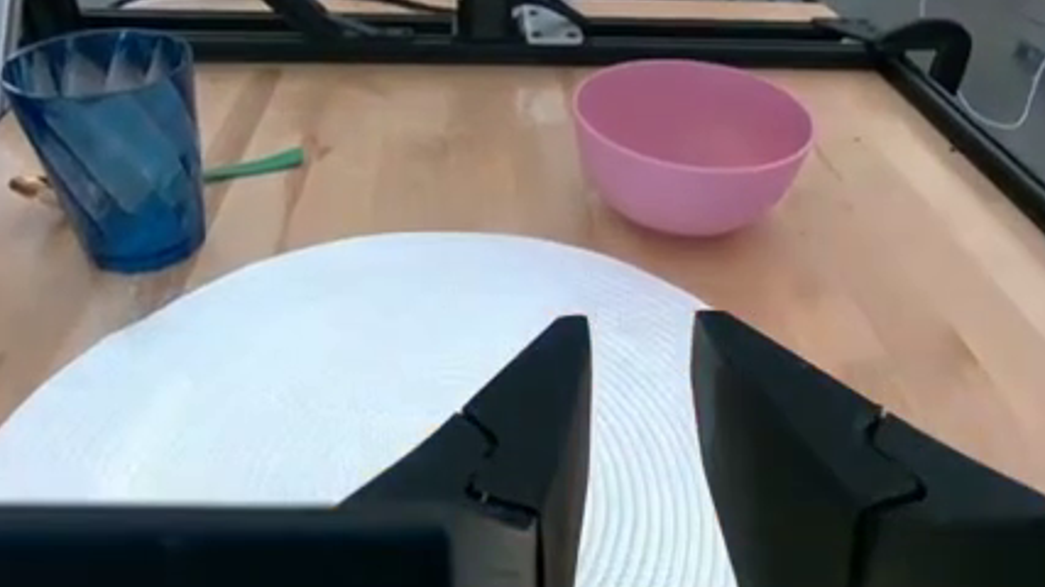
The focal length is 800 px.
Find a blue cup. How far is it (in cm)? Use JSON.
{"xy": [104, 121], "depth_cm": 38.9}
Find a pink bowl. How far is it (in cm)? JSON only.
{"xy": [696, 133], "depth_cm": 54.9}
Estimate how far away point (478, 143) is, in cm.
58.4
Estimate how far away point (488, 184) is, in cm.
53.6
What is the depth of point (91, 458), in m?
0.33
